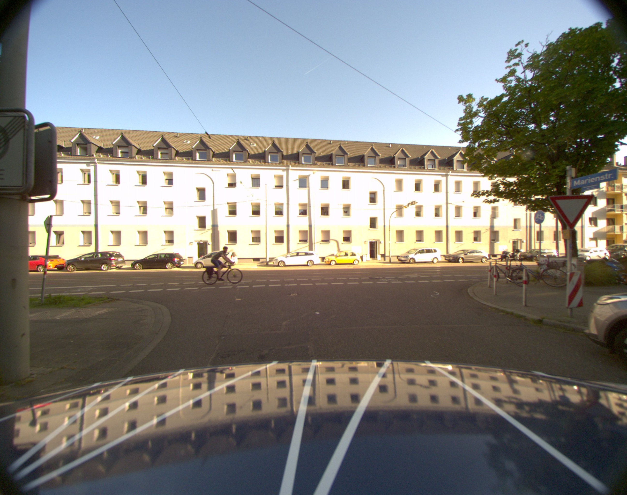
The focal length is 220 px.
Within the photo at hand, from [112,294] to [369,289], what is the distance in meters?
10.5

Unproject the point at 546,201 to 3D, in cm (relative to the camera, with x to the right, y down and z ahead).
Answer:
(969, -202, 921)

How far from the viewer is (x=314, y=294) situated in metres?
8.25

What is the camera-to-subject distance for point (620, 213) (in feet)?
97.2

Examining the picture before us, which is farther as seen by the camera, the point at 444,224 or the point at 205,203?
the point at 444,224

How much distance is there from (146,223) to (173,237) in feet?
9.17

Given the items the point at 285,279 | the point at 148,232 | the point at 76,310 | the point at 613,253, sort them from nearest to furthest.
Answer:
the point at 76,310 → the point at 285,279 → the point at 148,232 → the point at 613,253

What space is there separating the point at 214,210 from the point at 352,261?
1547cm

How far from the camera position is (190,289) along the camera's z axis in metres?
9.58

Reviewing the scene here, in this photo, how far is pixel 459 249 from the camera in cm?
2712

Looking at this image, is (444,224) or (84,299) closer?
(84,299)

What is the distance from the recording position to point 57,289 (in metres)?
9.96

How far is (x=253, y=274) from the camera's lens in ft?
48.6

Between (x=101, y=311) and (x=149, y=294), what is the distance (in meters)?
2.29

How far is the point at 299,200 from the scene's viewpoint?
24.6 m

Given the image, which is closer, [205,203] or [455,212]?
[205,203]

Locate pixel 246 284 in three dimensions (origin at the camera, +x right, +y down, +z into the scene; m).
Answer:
(-3.29, 1.67, 10.62)

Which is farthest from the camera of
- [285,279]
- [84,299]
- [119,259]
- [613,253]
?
[613,253]

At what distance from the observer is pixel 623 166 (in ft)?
116

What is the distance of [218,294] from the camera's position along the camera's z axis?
28.1ft

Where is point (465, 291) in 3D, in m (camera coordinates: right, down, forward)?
(5.98, 1.64, 8.73)

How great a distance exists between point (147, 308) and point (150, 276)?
922 cm

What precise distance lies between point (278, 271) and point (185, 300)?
9.56 meters
